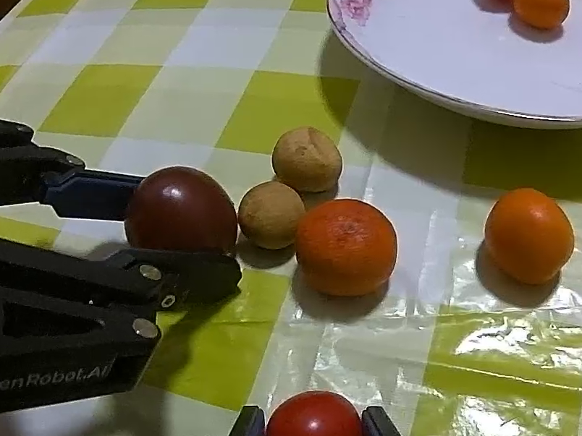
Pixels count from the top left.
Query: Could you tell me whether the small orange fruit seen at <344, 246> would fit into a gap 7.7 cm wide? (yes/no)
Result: yes
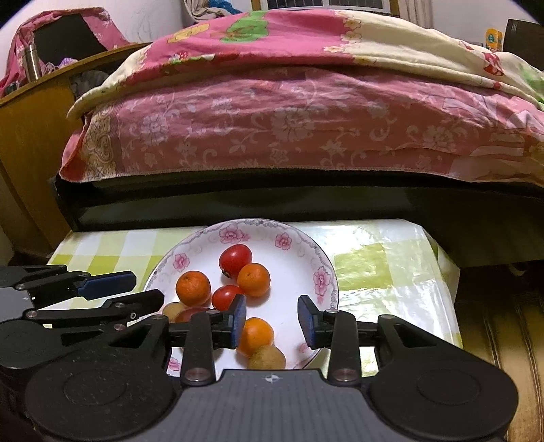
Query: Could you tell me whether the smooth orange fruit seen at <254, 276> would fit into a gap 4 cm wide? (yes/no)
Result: yes
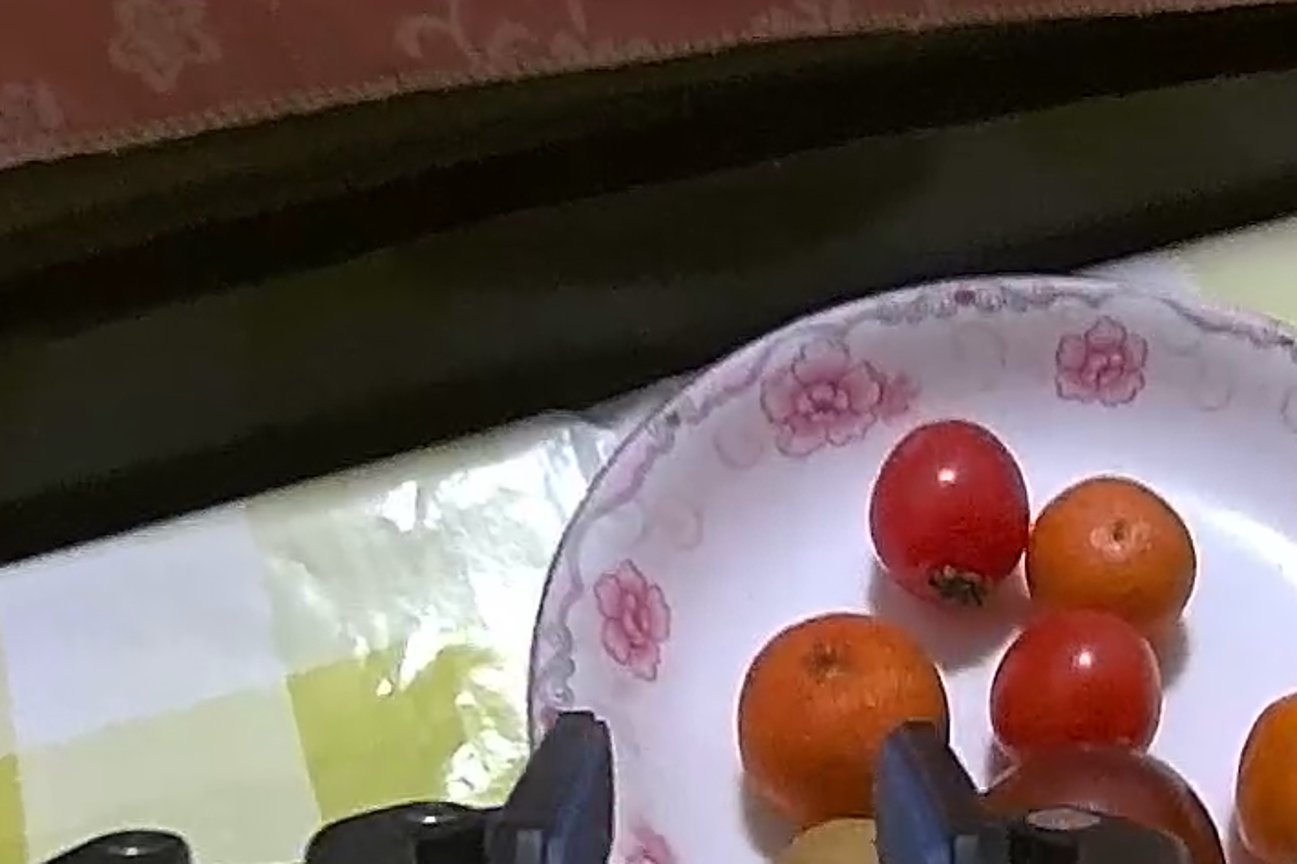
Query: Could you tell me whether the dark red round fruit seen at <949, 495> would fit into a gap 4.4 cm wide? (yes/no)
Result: yes
